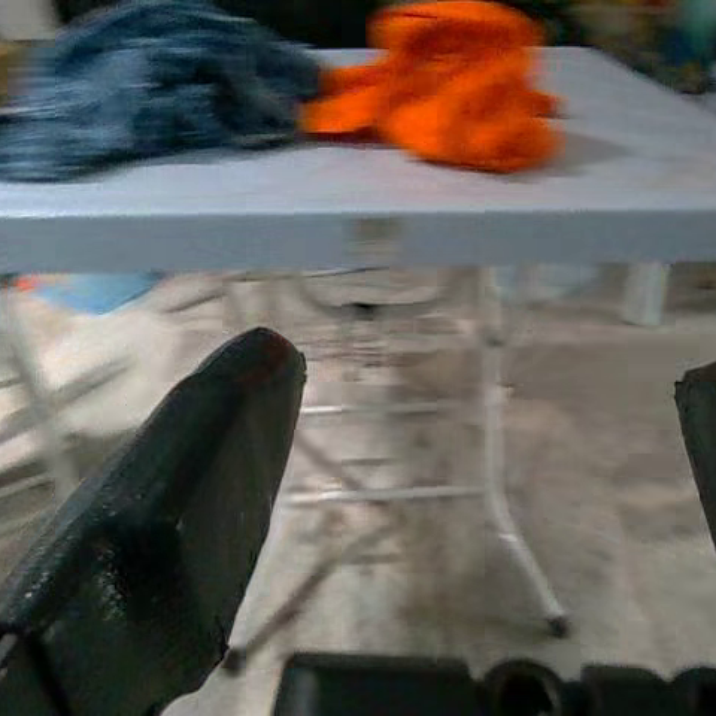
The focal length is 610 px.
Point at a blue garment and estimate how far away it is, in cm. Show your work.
Location: (154, 78)
Endpoints: (11, 103), (308, 55)
Span in pixels = √((308 - 11)² + (103 - 55)²) = 301 px
Real span ≈ 24.4 cm
Depth = focal length · real span / span in pixels = 610 · 24.4 / 301 = 49.4 cm
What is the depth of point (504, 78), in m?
0.456
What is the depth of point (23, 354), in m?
0.978
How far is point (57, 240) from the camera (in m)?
0.399
